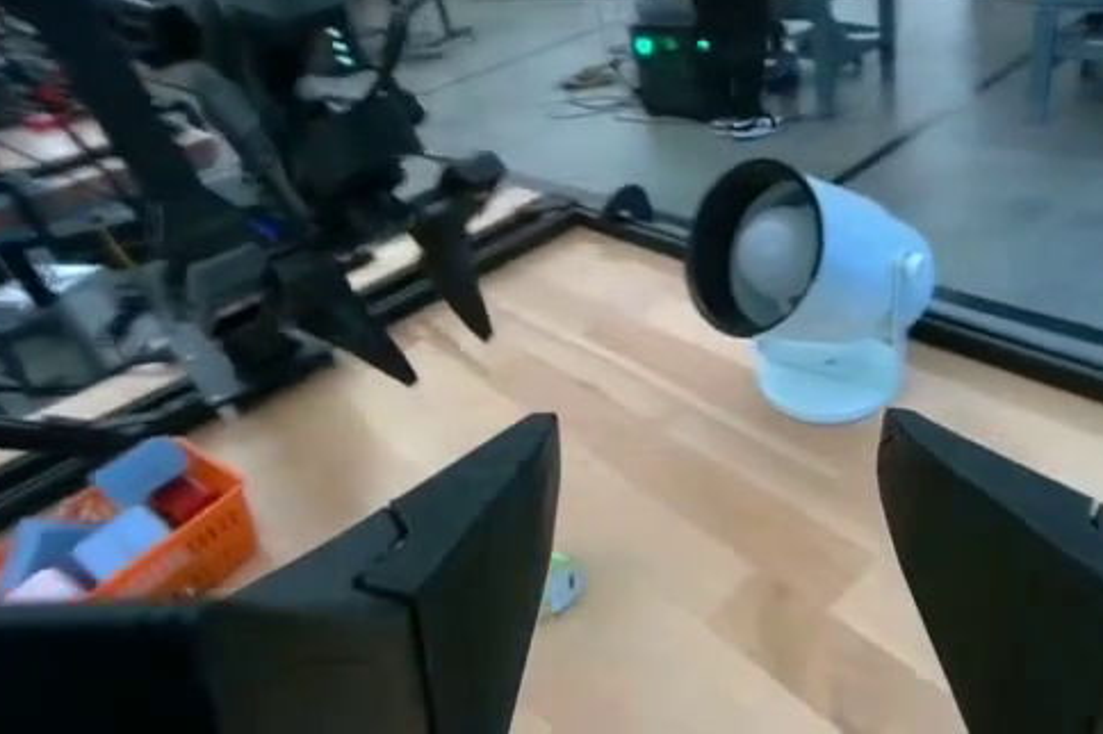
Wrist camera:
If a push sent the block at (151, 463) sliding away from the white round desk fan, which direction would it head from the camera's viewpoint, right or left? Return JSON. -> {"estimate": "left"}
Would the white round desk fan have to shift left in the image to move horizontally toward the block at (151, 463)? Return JSON. -> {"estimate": "yes"}
Looking at a transparency of this image from the side where it reads correctly, is the orange tray at (201, 552) to the right or left? Return JSON. -> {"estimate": "left"}
